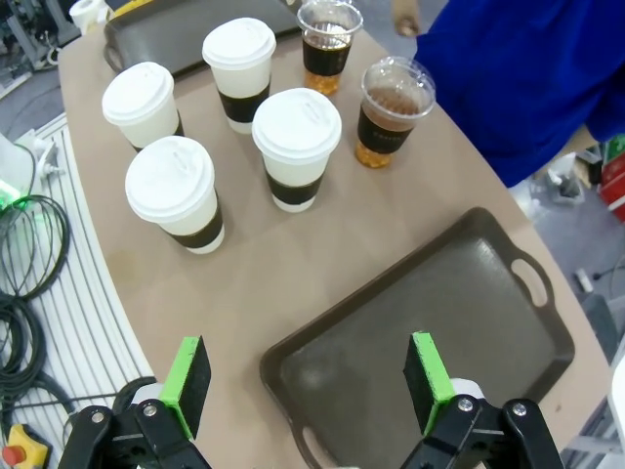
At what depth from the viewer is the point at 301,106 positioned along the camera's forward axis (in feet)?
1.11

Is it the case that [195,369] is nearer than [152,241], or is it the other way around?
[195,369]

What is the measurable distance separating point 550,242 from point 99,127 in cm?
192.1

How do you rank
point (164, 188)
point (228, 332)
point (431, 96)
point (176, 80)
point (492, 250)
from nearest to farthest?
1. point (164, 188)
2. point (431, 96)
3. point (228, 332)
4. point (492, 250)
5. point (176, 80)

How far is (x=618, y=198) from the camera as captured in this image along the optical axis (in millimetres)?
1601

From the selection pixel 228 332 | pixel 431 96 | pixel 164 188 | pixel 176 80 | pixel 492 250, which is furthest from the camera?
pixel 176 80

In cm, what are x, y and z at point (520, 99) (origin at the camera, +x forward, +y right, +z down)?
(48.0, 34.2, -23.9)

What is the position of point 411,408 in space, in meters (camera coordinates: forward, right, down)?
(0.406, 0.125, 0.209)

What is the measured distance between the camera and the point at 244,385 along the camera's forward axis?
404 millimetres

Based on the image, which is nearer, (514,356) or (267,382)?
(267,382)

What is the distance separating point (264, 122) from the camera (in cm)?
33.2

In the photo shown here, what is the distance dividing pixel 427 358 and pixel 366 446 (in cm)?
34.9

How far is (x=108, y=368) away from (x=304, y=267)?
1.303 feet

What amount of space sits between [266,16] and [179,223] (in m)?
0.54

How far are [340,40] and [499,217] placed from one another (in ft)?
1.17

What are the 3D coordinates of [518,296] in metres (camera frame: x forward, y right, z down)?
(0.464, 0.305, 0.078)

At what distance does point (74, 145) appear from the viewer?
49.2 cm

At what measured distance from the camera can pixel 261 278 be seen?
448 mm

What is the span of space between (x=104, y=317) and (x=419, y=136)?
627 mm

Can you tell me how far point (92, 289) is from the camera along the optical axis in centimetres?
56.3

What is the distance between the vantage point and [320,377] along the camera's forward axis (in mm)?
412

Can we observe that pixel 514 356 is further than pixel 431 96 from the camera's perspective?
Yes

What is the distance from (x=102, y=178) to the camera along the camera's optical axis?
0.48 metres
